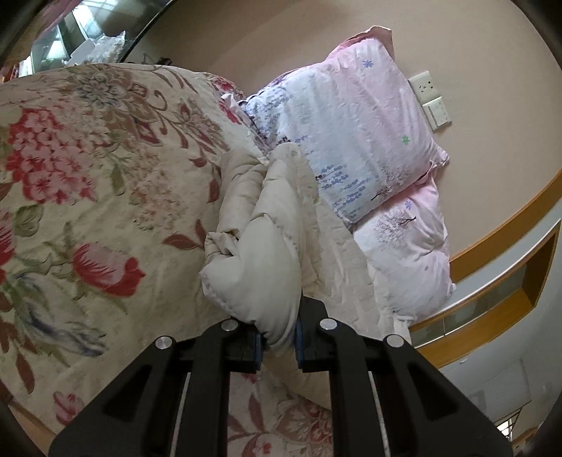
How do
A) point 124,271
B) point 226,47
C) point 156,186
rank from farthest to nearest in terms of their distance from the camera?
point 226,47 → point 156,186 → point 124,271

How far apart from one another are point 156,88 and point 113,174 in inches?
5.94

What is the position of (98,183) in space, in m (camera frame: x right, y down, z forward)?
(-0.115, -0.029, 0.100)

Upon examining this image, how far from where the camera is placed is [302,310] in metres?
0.092

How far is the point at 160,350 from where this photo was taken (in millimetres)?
60

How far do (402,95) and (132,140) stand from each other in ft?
1.761

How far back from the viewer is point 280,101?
1.261 feet

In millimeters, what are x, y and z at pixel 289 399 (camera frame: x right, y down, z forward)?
(9, 158, 155)

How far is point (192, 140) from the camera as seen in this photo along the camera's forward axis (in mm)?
221

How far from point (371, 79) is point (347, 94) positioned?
0.256ft

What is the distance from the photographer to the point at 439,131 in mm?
466

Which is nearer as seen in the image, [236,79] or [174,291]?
[174,291]

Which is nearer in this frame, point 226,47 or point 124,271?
point 124,271

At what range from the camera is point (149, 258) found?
4.64 inches

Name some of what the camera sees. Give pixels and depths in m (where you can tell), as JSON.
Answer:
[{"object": "floral bedspread", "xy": [88, 176]}, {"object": "wooden headboard ledge", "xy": [506, 237]}, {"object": "cream puffy padded jacket", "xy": [260, 246], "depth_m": 0.094}]

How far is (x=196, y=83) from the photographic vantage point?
28.7cm

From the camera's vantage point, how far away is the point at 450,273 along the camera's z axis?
69.3 cm

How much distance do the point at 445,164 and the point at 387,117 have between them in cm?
29.7
